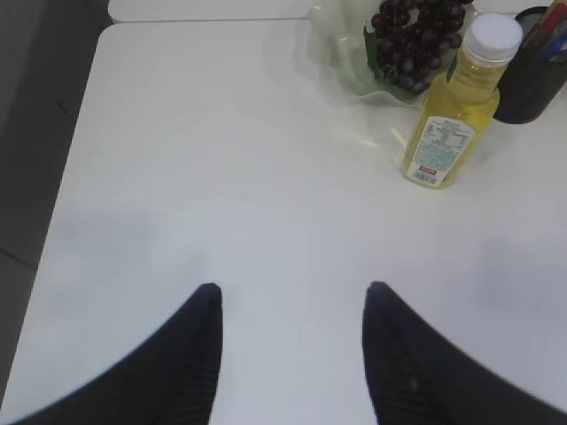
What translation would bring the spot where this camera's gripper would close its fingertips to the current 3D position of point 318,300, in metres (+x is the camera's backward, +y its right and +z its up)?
(-0.326, 0.033, -0.074)

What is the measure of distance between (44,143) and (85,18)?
44.0 centimetres

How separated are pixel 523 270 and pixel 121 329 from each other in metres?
0.412

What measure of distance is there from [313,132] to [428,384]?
1.571 ft

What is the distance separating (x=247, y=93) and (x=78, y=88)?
0.877 metres

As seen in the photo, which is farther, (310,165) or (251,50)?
(251,50)

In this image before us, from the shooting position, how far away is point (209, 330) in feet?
0.339

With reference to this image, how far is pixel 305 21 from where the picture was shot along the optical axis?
2.032 feet

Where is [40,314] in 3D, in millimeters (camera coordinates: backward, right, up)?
(-458, -253, -122)

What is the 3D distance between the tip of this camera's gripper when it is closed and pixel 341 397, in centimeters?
32.7

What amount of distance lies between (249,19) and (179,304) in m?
0.409

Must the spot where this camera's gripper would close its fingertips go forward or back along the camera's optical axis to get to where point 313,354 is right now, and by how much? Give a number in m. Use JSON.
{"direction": "forward", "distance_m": 0.304}

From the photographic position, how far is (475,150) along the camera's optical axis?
0.514 metres

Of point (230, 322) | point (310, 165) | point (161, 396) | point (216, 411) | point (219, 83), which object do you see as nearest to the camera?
point (161, 396)

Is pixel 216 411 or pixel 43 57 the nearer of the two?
pixel 216 411

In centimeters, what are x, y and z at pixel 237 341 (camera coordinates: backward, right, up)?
(-43.4, -4.6, -14.2)

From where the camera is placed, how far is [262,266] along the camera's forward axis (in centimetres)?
46.6

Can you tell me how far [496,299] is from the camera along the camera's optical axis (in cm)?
43.6

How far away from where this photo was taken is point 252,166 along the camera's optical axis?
52.2cm

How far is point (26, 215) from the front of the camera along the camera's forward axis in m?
1.011

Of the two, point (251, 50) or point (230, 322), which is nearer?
point (230, 322)

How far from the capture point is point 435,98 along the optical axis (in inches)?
15.22

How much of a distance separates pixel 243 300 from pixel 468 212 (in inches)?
10.29

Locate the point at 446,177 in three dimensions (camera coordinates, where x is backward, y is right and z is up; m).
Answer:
(-0.468, 0.174, 0.022)

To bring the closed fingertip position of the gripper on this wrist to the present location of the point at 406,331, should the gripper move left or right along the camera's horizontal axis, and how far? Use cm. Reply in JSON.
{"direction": "right", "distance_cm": 2.3}

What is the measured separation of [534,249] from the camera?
457 mm

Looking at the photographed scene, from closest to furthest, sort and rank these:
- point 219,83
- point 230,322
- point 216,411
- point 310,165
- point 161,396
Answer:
point 161,396
point 216,411
point 230,322
point 310,165
point 219,83
